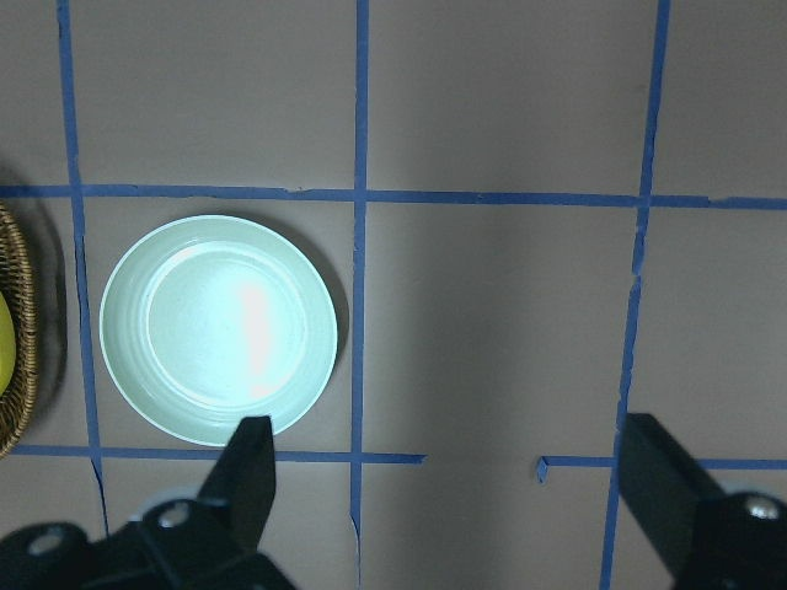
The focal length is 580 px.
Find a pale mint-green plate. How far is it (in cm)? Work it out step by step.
Position in the image: (217, 325)
Opposite edges: (103, 354), (331, 302)
Size in pixels = √((331 − 103)² + (354 − 302)²) = 234 px
True size ≈ 19.9 cm
Distance from the camera = focal length × true size ÷ size in pixels = 580 × 19.9 ÷ 234 = 49.3 cm
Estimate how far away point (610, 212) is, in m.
0.485
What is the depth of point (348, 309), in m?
0.500
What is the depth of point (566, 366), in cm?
51.0
